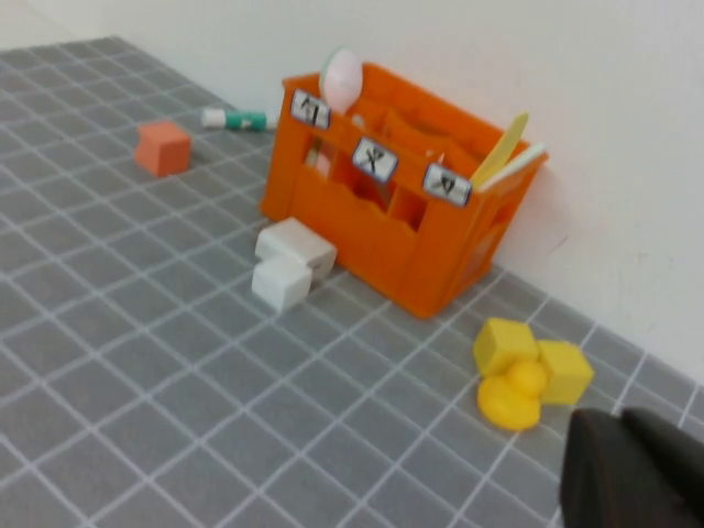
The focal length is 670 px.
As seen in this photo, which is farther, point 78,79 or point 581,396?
point 78,79

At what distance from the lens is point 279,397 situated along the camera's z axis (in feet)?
1.498

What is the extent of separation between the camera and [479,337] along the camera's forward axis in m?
0.545

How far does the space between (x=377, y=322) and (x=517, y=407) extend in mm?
130

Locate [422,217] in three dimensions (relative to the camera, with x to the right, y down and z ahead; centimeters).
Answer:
(5.9, -4.9, 53.4)

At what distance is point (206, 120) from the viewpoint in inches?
28.54

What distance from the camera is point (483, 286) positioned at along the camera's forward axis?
63.4 cm

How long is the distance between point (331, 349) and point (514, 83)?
294 millimetres

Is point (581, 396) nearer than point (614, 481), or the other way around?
point (614, 481)

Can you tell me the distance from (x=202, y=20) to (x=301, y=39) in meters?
0.144

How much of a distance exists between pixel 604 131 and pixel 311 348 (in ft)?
1.020

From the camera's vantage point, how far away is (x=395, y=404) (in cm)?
48.2

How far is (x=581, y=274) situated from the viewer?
632 millimetres

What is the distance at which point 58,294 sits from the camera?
475mm

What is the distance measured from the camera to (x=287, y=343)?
1.638 ft

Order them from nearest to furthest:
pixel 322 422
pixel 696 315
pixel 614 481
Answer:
pixel 614 481 → pixel 322 422 → pixel 696 315

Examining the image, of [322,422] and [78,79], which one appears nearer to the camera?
[322,422]

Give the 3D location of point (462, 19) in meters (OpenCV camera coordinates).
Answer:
(0.101, -0.233, 0.604)

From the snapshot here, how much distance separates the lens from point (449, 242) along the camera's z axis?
0.517 metres

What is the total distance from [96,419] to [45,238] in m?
0.182

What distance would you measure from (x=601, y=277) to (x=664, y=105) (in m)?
0.163

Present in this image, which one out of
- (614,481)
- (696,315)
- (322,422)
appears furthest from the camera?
(696,315)

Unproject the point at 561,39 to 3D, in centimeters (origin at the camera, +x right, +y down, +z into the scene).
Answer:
(17.7, -20.1, 56.4)
